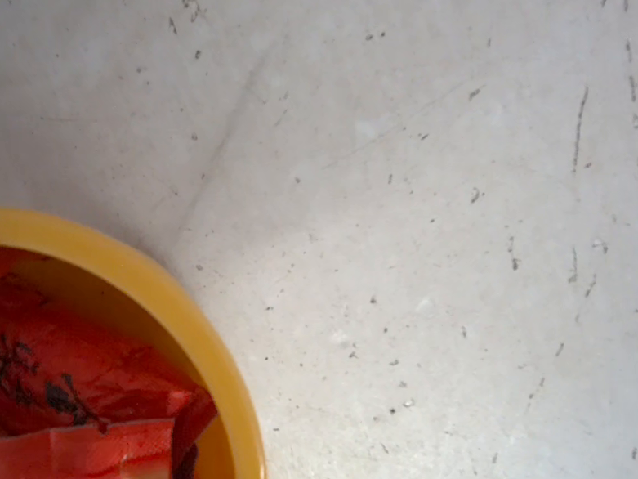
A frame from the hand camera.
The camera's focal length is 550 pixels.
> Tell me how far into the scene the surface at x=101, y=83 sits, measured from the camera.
14 centimeters
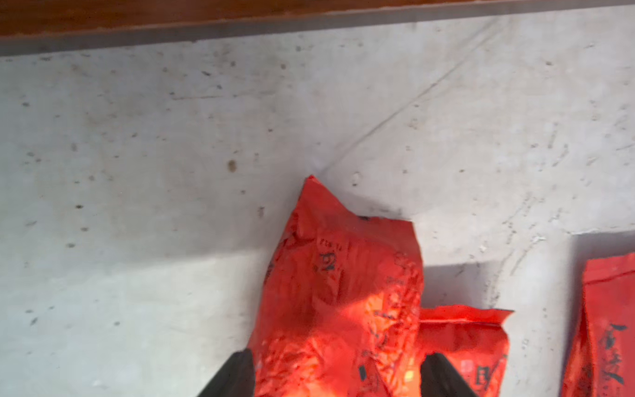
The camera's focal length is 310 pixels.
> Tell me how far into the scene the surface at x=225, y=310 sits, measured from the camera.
13 centimeters
